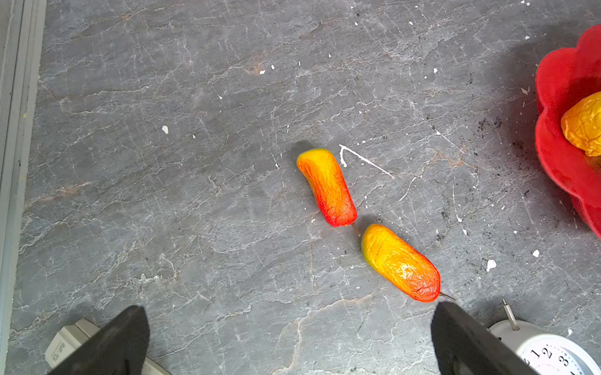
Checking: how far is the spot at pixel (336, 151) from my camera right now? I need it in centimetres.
34 centimeters.
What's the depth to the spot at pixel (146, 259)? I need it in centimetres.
30 centimeters.
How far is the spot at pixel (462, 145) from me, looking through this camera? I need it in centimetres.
35 centimeters.
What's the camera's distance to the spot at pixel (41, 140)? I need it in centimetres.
32 centimeters.
